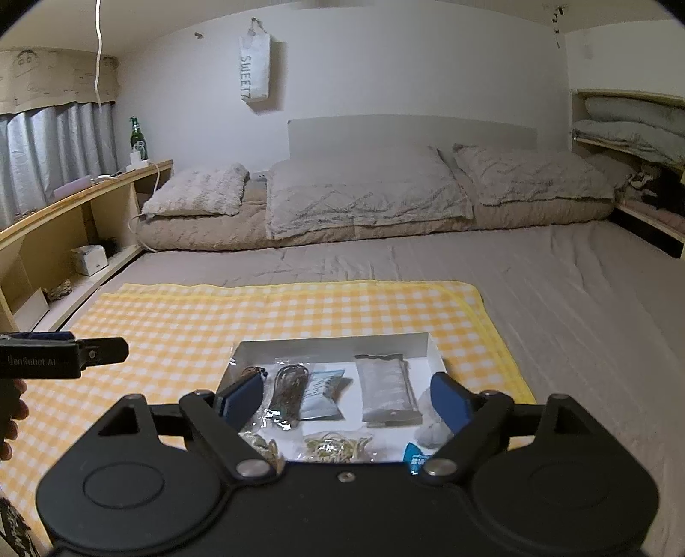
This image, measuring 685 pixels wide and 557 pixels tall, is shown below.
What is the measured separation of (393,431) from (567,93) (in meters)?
1.736

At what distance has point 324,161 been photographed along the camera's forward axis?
1.151 metres

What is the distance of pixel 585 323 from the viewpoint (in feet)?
1.763

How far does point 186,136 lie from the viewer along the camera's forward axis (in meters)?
1.158

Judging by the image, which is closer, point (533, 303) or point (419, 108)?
point (533, 303)

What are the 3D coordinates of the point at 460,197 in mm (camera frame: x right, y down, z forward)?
(381, -345, 1016)

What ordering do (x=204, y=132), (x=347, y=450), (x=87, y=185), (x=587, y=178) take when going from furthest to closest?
(x=204, y=132) > (x=587, y=178) > (x=87, y=185) > (x=347, y=450)

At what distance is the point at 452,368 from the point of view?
0.490 m

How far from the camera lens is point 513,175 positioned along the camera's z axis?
102.5 centimetres

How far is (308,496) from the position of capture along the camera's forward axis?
49 millimetres

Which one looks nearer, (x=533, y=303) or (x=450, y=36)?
(x=533, y=303)

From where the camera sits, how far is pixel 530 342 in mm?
521

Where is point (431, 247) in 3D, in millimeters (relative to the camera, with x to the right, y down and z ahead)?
(242, -148, 924)

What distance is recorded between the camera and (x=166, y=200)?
3.183 feet

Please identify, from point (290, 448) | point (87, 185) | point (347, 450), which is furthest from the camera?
point (87, 185)

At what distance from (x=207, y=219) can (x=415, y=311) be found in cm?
79.7

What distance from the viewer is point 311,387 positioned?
0.449m

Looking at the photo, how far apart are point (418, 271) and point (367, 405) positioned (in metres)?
0.463

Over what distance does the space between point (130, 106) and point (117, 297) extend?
102.6 cm

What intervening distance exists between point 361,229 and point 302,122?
1.925 ft

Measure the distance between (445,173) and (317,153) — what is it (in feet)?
1.772

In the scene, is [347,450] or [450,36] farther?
[450,36]

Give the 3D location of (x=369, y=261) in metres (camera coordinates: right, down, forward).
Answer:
(0.053, -0.099, 0.867)
